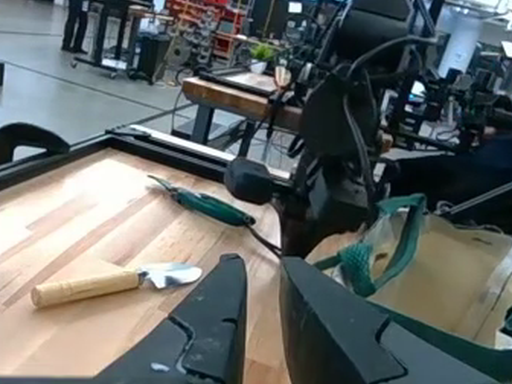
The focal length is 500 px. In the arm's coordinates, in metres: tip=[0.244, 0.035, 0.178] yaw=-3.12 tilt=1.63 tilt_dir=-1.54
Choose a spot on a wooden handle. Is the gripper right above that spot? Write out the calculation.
Wooden handle: at (57, 291)
Where the gripper would land: below the image
Offset right in the image: about -0.106 m
Offset up in the image: about 0.256 m
Image right, in the arm's axes = (cos(yaw), sin(yaw)) = (cos(-3.12), sin(-3.12)) = (-1.000, -0.022)
Image up, in the arm's axes = (-sin(yaw), cos(yaw)) = (0.022, -1.000)
Move = offset right * image right + offset up * image up = -0.106 * (-1.000, -0.022) + 0.256 * (0.022, -1.000) = (0.112, -0.254) m
New position = tip + move = (0.244, 0.035) + (0.112, -0.254) = (0.356, -0.219) m
Length of the move = sqrt(0.112^2 + (-0.254)^2) = 0.278 m
Lined up (within 0.02 m)? 0.278 >= 0.02, so no
